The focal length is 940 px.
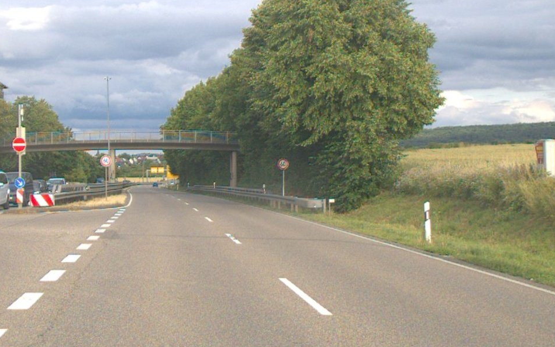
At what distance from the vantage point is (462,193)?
34580 mm

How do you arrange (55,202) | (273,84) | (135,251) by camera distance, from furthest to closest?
1. (273,84)
2. (55,202)
3. (135,251)

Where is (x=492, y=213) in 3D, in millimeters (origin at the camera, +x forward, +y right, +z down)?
(30108, 6612, 1174)

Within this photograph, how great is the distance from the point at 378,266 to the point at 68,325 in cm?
827

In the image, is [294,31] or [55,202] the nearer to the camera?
[55,202]

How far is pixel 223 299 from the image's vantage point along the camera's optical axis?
39.7 feet

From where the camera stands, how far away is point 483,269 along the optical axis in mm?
16897

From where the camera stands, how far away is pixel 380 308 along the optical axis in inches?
460

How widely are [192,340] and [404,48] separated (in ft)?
131

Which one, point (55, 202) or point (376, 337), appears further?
point (55, 202)

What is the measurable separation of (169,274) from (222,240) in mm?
8596

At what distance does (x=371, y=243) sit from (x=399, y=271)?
7.14 m

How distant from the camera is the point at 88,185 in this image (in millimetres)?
63847

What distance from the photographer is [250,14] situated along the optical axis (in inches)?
2126

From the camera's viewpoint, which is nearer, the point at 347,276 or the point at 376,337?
the point at 376,337

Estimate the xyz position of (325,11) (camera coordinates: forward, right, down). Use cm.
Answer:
(4556, 227, -735)

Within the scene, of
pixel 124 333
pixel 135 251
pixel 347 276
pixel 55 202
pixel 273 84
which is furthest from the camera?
pixel 273 84

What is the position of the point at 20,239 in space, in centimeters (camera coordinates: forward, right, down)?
(2328, -646, 157)

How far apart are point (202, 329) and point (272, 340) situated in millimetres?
868

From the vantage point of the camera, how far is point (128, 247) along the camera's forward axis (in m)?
20.7

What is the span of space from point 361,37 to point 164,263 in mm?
32144

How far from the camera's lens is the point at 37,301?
11.6m

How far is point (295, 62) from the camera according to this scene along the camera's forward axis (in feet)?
152
